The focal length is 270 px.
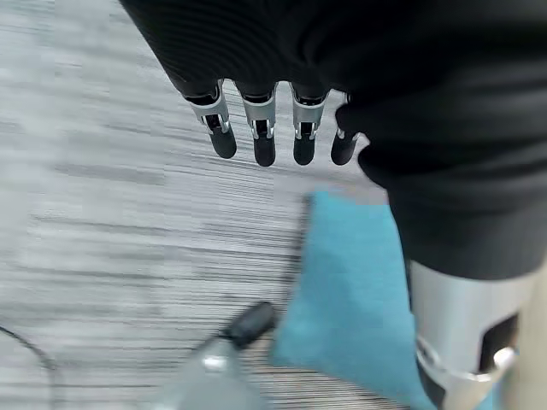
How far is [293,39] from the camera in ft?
0.200

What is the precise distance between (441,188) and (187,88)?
0.097m

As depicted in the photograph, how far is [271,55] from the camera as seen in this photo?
3.01 inches

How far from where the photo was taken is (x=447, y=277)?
68 millimetres

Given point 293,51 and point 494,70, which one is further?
point 293,51

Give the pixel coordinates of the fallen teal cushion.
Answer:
(342, 290)

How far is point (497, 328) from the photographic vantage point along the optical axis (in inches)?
2.68

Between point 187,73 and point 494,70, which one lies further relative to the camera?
point 187,73

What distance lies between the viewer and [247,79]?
88 mm

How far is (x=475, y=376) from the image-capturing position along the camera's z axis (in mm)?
76

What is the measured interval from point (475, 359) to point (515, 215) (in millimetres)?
44

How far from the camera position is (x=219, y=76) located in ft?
0.291

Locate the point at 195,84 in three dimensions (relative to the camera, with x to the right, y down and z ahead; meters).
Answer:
(-0.031, -0.050, 0.099)

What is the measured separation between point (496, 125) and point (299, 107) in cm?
11.8

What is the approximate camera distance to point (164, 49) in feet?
0.257

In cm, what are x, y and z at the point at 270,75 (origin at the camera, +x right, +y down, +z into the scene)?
(-0.3, -4.6, 8.5)

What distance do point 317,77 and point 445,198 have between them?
58 mm

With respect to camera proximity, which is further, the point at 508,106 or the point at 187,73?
the point at 187,73
